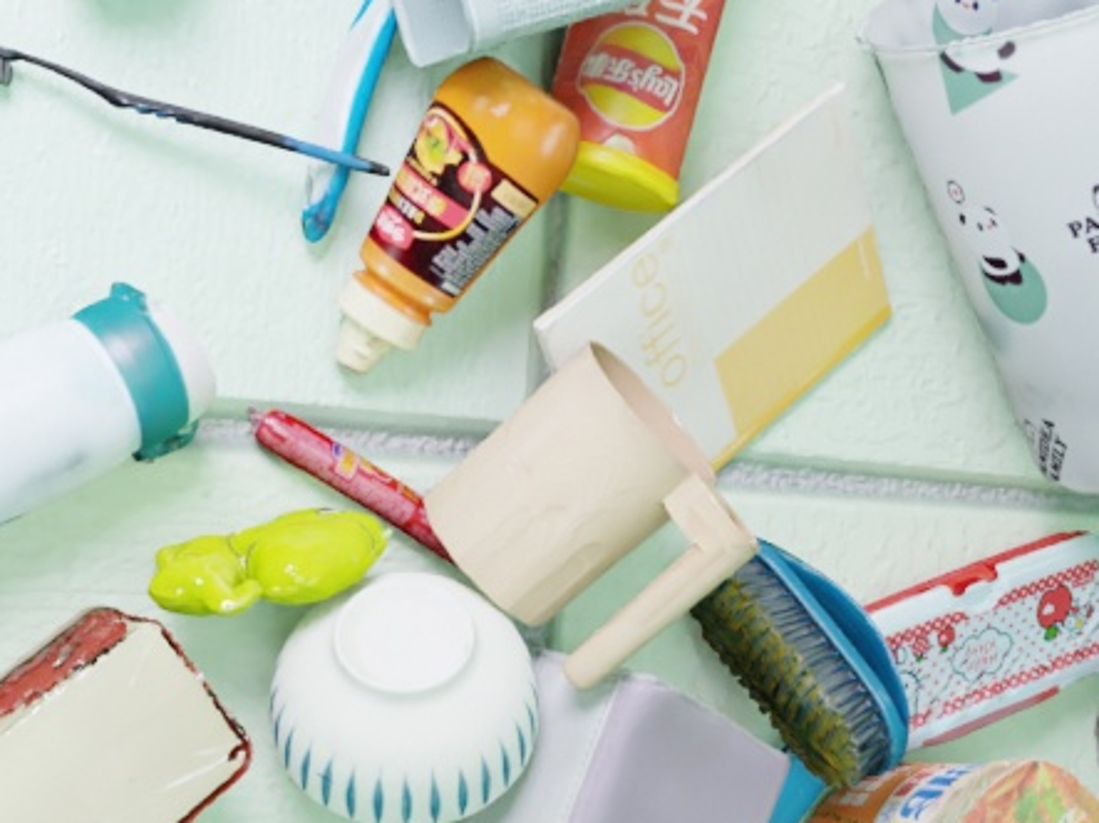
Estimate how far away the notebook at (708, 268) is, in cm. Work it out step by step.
Edges: (545, 362), (853, 111)
Actual size parallel to the image plane ≈ 19.2 cm
Size in the image = √((853 − 545)² + (362 − 111)²) = 397 px
Focal length ≈ 2280 px
Depth = focal length × actual size ÷ size in the image = 2280 × 19.2 ÷ 397 = 110.3 cm
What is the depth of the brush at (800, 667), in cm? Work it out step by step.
Edges: (741, 565), (893, 768)
Actual size parallel to the image plane ≈ 12.5 cm
Size in the image = √((893 − 741)² + (768 − 565)²) = 254 px
Depth = focal length × actual size ÷ size in the image = 2280 × 12.5 ÷ 254 = 112.2 cm
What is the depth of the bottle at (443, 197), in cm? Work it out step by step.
Edges: (545, 92), (340, 365)
Actual size parallel to the image plane ≈ 15.0 cm
Size in the image = √((545 − 340)² + (365 − 92)²) = 341 px
Depth = focal length × actual size ÷ size in the image = 2280 × 15.0 ÷ 341 = 100.3 cm
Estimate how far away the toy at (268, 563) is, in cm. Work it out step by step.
Edges: (147, 591), (389, 542)
Actual size parallel to the image plane ≈ 10.5 cm
Size in the image = √((389 − 147)² + (591 − 542)²) = 247 px
Depth = focal length × actual size ÷ size in the image = 2280 × 10.5 ÷ 247 = 96.9 cm
